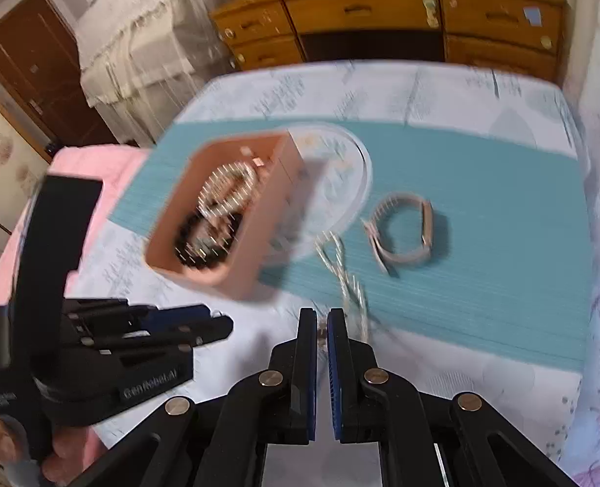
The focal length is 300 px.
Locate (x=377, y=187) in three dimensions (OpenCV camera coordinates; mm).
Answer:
(78, -56, 294)

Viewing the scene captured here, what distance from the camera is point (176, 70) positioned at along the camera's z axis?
50.30 inches

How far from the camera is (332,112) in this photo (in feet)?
1.247

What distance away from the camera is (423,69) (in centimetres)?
38.3

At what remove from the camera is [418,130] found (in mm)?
317

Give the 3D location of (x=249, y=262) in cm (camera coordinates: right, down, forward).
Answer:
(-4.6, 1.8, 27.6)

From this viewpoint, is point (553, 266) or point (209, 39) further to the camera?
point (209, 39)

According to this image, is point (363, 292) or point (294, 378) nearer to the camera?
point (294, 378)

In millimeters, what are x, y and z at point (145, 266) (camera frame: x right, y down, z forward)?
(-188, 28, 331)

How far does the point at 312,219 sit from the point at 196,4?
4.808ft

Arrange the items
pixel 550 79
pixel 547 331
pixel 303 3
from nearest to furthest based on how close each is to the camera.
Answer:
pixel 547 331 → pixel 550 79 → pixel 303 3

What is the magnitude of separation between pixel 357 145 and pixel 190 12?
1.381 m

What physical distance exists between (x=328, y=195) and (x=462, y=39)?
2.626 ft

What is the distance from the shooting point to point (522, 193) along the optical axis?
0.236m

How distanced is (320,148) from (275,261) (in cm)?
15.2

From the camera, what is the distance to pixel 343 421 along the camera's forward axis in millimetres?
69

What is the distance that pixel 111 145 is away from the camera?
105.9cm

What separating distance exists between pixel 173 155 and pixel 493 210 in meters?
0.450

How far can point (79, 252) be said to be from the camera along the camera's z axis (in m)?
0.097

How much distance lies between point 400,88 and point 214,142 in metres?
0.265

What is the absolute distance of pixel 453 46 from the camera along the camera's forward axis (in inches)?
27.31

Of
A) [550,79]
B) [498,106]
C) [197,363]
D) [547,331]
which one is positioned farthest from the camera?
[550,79]

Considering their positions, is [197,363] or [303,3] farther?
[303,3]
